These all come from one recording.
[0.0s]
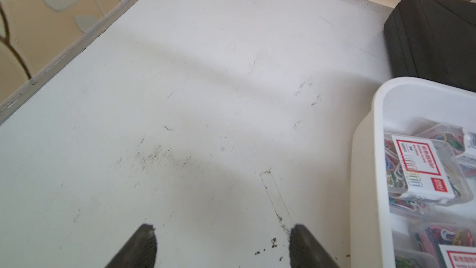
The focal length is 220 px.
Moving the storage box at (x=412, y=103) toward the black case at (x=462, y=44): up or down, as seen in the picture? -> up
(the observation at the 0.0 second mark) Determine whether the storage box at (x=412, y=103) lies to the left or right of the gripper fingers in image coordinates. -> right
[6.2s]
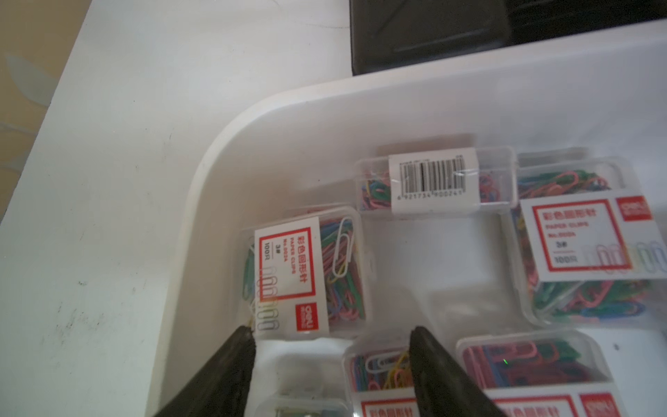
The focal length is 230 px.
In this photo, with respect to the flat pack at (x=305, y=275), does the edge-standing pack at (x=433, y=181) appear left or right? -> right
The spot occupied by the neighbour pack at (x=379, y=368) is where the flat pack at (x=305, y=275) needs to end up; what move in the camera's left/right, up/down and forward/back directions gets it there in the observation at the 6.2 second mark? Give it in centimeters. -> 3.5 centimeters to the right; 4.6 centimeters down; 0.9 centimeters forward
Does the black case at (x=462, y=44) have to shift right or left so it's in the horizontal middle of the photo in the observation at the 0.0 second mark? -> left
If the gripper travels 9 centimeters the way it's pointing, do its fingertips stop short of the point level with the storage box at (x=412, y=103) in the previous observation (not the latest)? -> yes
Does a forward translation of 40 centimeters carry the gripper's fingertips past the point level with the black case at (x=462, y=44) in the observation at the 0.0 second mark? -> yes
